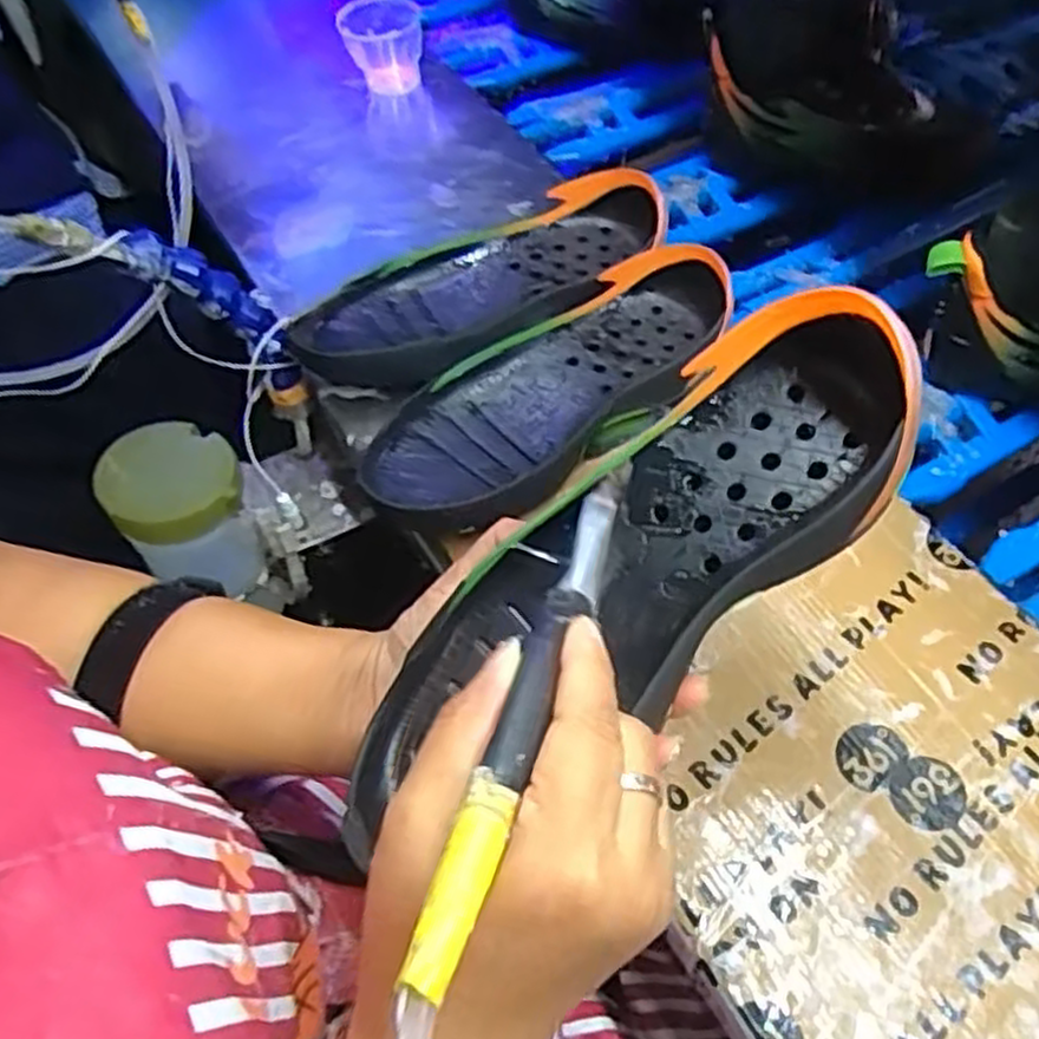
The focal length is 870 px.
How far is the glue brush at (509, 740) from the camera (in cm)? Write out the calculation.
Edges: (622, 469), (416, 997)
Physical size across the line of sight ≈ 15.5 cm
Apparent size = √((622 - 416)² + (997 - 469)²) = 567 px
Distance = focal length × physical size / apparent size = 870 × 15.5 / 567 = 23.8 cm
